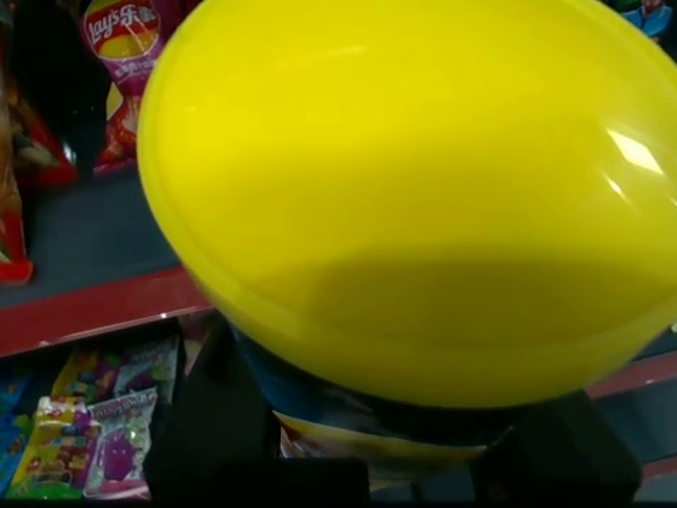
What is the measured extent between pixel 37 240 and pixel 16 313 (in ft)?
0.273

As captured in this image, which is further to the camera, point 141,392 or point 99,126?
point 141,392

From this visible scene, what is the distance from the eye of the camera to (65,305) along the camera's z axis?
34.9cm

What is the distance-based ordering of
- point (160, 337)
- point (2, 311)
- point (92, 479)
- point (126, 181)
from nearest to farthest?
point (2, 311) → point (126, 181) → point (92, 479) → point (160, 337)

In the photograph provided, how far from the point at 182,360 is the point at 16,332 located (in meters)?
0.427

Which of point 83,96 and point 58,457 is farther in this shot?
point 58,457

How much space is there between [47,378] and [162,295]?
0.593m

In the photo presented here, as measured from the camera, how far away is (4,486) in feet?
2.150

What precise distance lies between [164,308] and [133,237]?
0.078 m

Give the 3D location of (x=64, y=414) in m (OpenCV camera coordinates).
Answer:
(-0.437, 0.255, 0.713)

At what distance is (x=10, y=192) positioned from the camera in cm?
40.2

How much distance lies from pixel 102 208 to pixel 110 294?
12.1cm

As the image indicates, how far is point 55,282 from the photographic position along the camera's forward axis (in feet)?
1.177

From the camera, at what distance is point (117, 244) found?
1.255ft

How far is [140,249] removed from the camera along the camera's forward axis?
1.229ft

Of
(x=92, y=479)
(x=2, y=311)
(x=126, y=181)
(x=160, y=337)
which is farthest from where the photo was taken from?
(x=160, y=337)

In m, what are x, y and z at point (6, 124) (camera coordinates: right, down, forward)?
(-0.312, -0.121, 0.422)

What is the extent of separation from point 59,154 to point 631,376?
2.750ft

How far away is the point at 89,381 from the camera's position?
0.757m

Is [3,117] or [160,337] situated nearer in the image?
[3,117]

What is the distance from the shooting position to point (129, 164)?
480 mm

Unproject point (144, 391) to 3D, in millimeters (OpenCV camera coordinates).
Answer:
(-306, 218, 713)

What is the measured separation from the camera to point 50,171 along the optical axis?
0.475 meters
